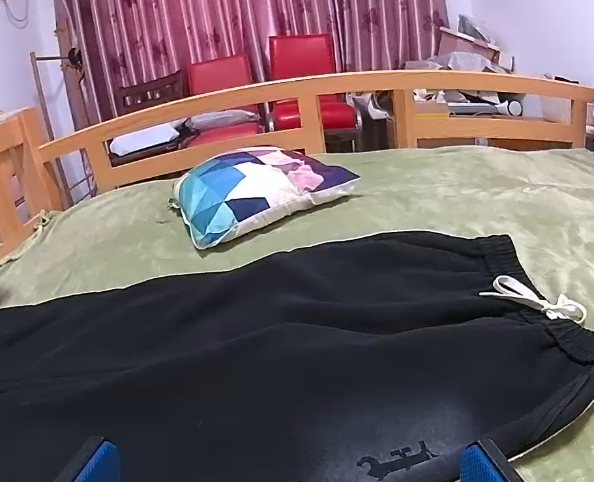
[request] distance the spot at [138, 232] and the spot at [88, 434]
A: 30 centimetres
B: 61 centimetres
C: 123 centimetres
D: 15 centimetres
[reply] B
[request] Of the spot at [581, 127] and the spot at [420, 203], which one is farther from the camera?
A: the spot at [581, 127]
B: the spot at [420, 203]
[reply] A
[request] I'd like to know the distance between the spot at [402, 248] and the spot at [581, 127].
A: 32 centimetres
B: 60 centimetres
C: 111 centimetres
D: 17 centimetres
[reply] C
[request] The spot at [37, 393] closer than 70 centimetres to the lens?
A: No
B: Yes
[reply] B
